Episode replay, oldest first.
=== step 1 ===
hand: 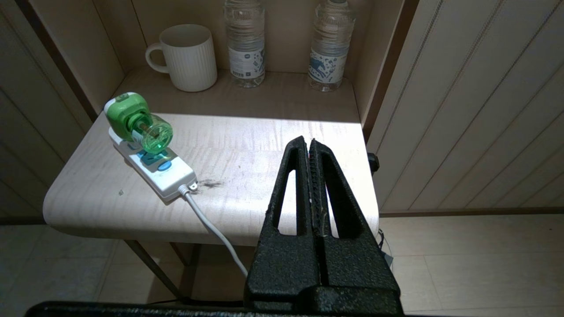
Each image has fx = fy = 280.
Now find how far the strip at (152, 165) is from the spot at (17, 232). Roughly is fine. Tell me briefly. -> My estimate is 1.19 meters.
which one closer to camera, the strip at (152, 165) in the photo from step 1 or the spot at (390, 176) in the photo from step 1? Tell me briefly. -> The strip at (152, 165) in the photo from step 1 is closer to the camera.
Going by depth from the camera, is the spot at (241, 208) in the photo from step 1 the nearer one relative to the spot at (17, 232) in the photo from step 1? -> Yes
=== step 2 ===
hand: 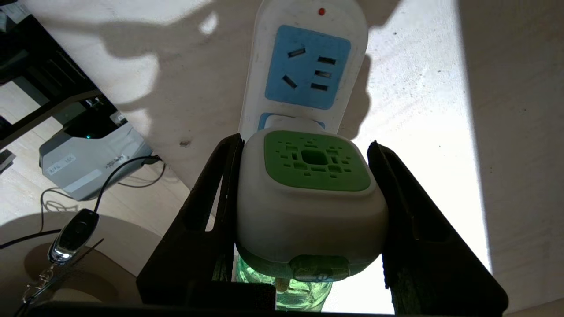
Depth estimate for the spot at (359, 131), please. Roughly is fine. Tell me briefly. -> About 0.19 meters from the camera.
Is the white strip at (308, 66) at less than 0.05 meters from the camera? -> No
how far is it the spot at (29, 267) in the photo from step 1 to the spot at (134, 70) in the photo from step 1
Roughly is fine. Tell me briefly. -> Around 0.98 meters.
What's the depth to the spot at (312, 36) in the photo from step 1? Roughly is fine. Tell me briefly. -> Around 0.54 meters.
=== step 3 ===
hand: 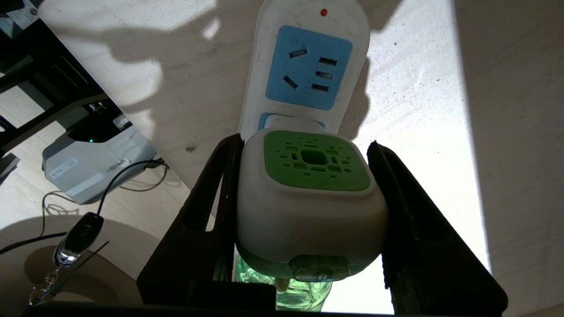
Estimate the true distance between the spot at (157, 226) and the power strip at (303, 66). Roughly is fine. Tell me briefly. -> The distance is about 1.40 meters.
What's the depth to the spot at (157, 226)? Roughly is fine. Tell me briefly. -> It's about 1.34 meters away.
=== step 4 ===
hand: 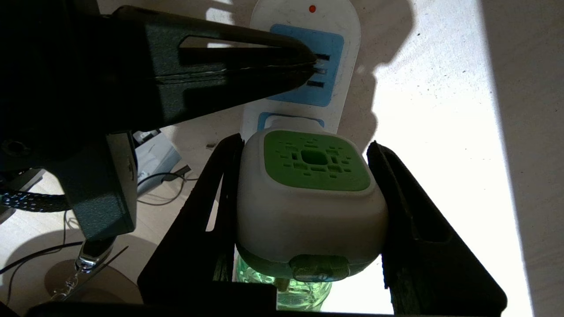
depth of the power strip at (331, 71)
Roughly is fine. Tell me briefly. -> Roughly 0.17 meters.
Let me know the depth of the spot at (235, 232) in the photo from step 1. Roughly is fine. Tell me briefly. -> That's 0.40 meters.
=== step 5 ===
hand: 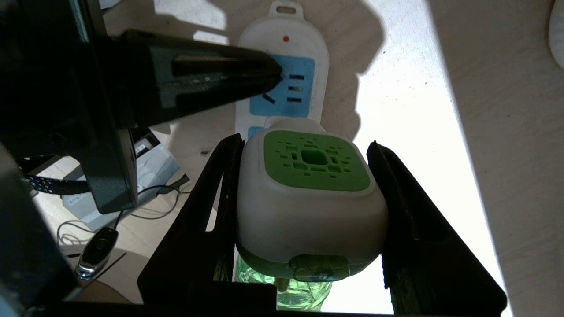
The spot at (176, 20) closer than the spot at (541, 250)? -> Yes
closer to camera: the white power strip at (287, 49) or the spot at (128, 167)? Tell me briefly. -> the spot at (128, 167)
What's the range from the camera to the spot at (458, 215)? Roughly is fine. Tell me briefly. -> That's 0.25 meters.
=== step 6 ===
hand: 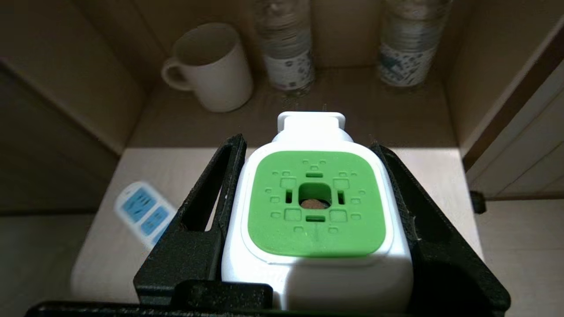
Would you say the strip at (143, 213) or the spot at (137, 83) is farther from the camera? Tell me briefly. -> It's the spot at (137, 83).
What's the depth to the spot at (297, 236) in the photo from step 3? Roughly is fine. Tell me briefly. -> Roughly 0.08 meters.
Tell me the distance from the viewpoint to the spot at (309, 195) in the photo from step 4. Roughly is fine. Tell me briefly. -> About 0.08 meters.
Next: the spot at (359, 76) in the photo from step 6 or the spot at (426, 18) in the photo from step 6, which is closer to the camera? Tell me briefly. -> The spot at (426, 18) in the photo from step 6 sits closer.
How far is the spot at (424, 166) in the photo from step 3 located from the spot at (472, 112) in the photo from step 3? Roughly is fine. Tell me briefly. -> It's about 0.05 meters.
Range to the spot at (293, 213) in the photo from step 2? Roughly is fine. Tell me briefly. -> Close to 0.08 meters.
